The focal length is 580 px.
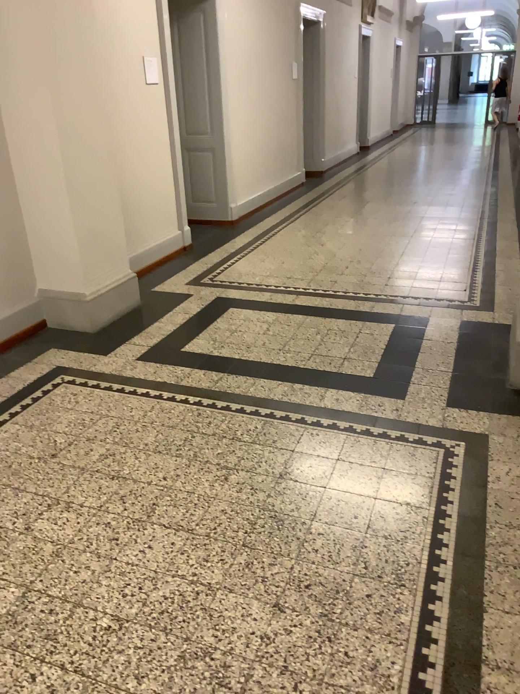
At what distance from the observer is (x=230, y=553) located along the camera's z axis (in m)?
2.02

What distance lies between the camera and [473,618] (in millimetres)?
1737

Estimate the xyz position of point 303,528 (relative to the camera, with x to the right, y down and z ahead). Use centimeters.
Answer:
(16, 68, 212)

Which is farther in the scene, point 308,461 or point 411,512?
point 308,461

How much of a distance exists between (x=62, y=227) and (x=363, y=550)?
2.73 meters

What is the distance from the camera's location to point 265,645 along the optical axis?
5.52 feet

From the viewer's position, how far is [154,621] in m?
1.77

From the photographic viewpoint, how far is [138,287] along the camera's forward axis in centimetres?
467

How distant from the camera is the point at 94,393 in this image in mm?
3131

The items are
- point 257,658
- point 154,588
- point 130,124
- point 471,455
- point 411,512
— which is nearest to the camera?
point 257,658

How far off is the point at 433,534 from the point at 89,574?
1211 millimetres

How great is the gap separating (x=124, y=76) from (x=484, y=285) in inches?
125

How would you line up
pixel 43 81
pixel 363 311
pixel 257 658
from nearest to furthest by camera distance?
pixel 257 658
pixel 43 81
pixel 363 311

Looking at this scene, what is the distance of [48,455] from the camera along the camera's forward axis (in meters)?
2.60

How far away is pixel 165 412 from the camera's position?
292 centimetres

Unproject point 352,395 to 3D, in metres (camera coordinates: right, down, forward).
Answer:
(0.48, 0.27, 3.02)

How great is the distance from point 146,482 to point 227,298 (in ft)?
7.35

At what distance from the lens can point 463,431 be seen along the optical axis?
2.67 m

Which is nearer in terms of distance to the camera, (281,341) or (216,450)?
(216,450)

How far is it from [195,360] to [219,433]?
2.73 ft

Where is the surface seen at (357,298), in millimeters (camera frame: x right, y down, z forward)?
(726, -352, 4332)

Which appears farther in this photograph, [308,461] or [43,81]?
[43,81]

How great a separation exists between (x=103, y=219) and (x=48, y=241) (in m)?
0.40
